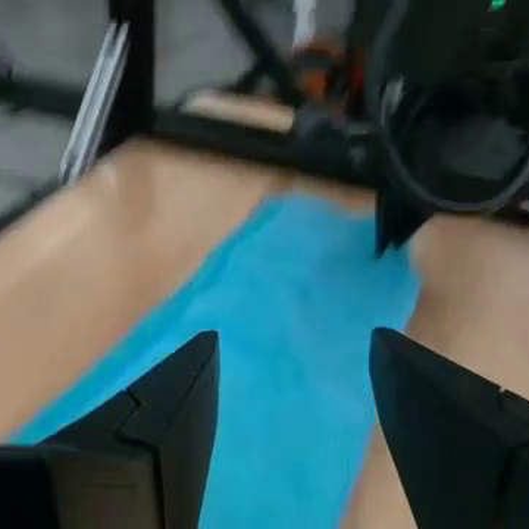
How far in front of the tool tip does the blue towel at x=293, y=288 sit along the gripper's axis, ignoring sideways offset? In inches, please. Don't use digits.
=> Eight inches.
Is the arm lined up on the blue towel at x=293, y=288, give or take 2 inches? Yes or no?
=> No.
